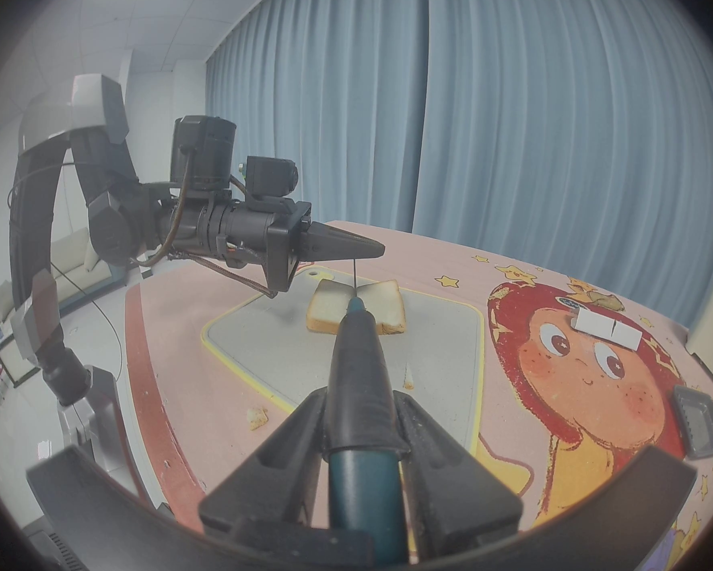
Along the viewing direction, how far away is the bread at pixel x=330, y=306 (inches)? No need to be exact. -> around 8 in
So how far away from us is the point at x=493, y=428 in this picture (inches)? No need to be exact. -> around 4 in
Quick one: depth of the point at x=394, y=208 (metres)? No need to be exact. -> around 1.02 m
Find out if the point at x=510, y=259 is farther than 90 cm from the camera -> no
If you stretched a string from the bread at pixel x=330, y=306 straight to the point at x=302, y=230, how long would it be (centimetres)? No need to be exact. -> around 8 cm
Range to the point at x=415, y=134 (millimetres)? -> around 818 mm
